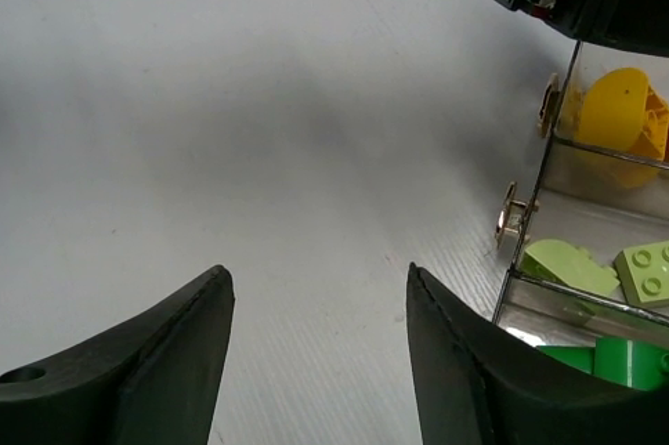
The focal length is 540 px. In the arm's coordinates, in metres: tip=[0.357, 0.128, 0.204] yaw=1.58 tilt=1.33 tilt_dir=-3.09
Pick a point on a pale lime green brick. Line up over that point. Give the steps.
Pale lime green brick: at (655, 272)
Where the gripper would land: (388, 382)
Gap right in the image ~ 0.150 m
Gap up in the image ~ 0.051 m
Image right, in the arm's axes = (cos(yaw), sin(yaw)) = (cos(1.58), sin(1.58)) = (-0.009, 1.000)
Image up, in the arm's axes = (-sin(yaw), cos(yaw)) = (-1.000, -0.009)
Move = gap right * image right + gap up * image up = 0.150 * (-0.009, 1.000) + 0.051 * (-1.000, -0.009) = (-0.052, 0.150) m
Target = tip + move = (0.357, 0.128) + (-0.052, 0.150) = (0.305, 0.278) m
Length of the move = sqrt((-0.052)**2 + 0.150**2) = 0.159 m
Lined up before moving (within 0.02 m)? 0.159 >= 0.02, so no
